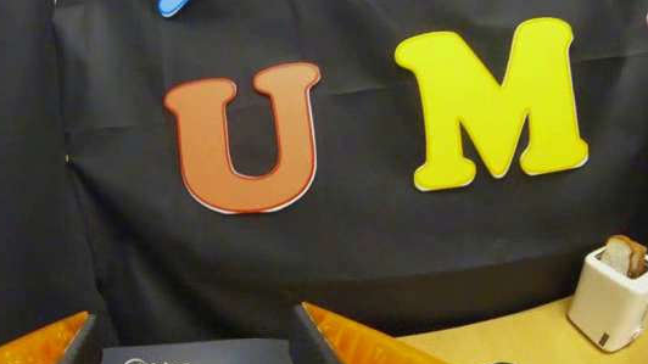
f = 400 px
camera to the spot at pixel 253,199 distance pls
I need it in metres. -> Roughly 0.687 metres.
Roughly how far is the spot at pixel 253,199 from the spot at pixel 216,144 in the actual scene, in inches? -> Roughly 5.4 inches.
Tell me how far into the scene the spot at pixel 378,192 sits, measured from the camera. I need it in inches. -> Roughly 25.9 inches.
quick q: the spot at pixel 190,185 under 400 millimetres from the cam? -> No.
